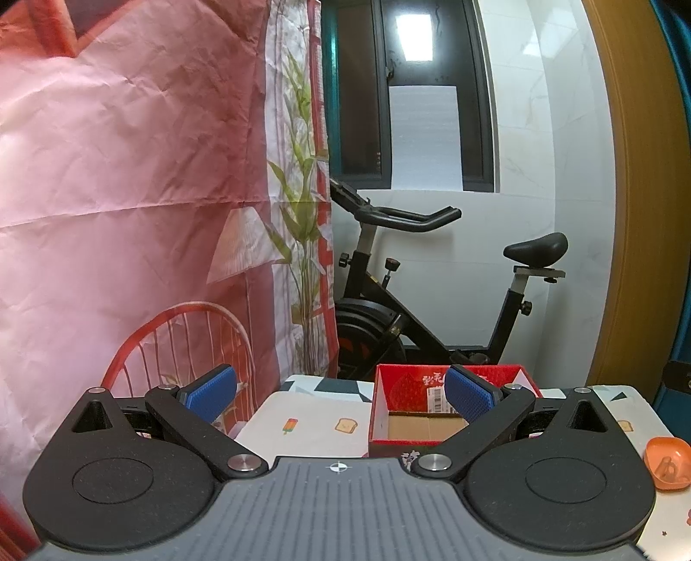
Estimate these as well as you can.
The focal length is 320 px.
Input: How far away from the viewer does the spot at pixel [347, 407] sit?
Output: ~699 mm
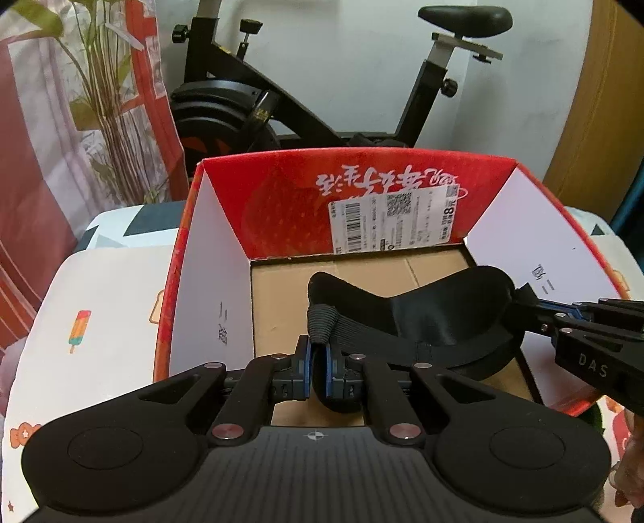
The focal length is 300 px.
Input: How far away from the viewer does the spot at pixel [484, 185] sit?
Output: ~264 mm
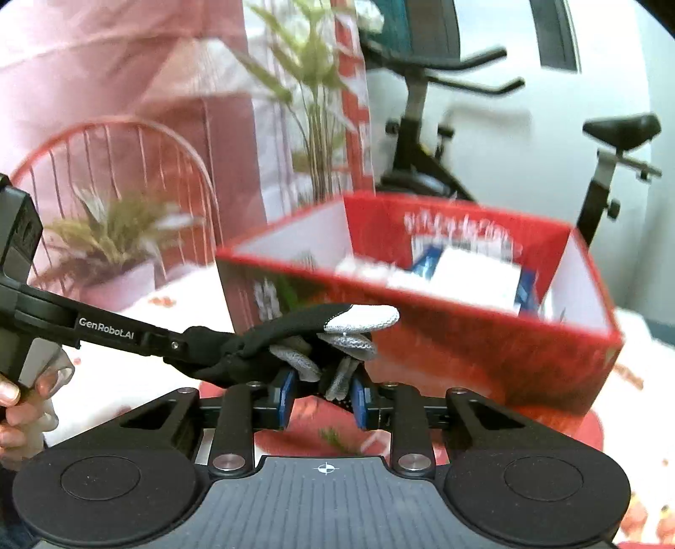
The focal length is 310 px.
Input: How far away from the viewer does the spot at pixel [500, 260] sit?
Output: ~343 mm
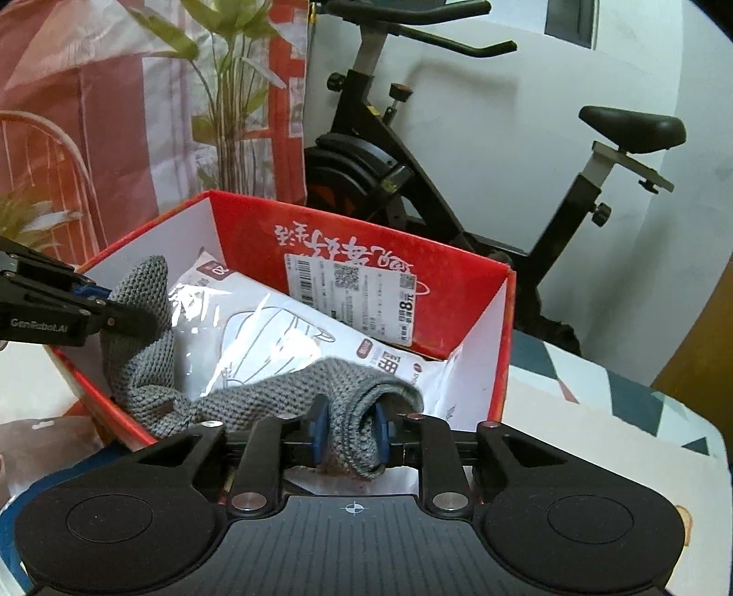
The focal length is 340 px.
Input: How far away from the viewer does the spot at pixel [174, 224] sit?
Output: ~293 mm
